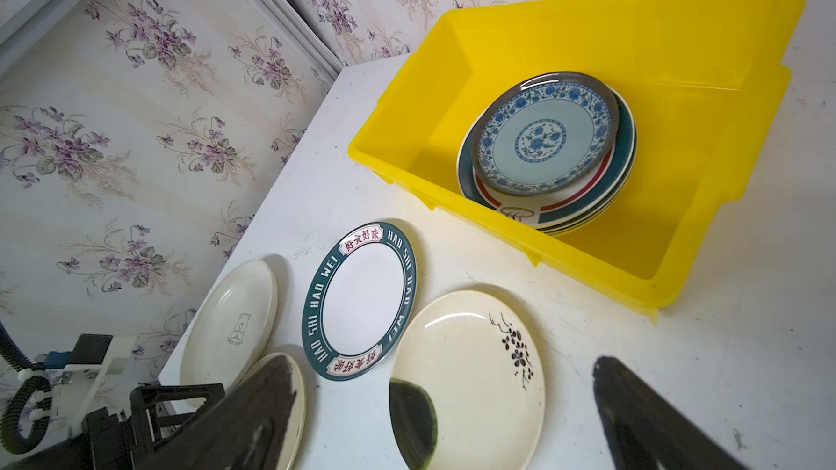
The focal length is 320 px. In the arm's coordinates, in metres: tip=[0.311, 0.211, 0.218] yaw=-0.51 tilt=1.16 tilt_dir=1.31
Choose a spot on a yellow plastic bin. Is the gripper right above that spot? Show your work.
Yellow plastic bin: at (689, 215)
Where the gripper would land: (573, 409)
Gap right in the image ≈ 0.103 m
Gap up in the image ≈ 0.080 m
Image right, in the arm's axes = (cos(yaw), sin(yaw)) = (cos(-0.51), sin(-0.51)) = (0.873, -0.488)
Image up, in the arm's axes = (-sin(yaw), cos(yaw)) = (0.488, 0.873)
Move = gap right * image right + gap up * image up = 0.103 * (0.873, -0.488) + 0.080 * (0.488, 0.873) = (0.129, 0.020) m
Target = tip + move = (0.311, 0.211) + (0.129, 0.020) = (0.440, 0.231) m
Distance to move = sqrt(0.129^2 + 0.020^2) = 0.131 m
Lined up (within 0.02 m)? 0.131 >= 0.02, so no
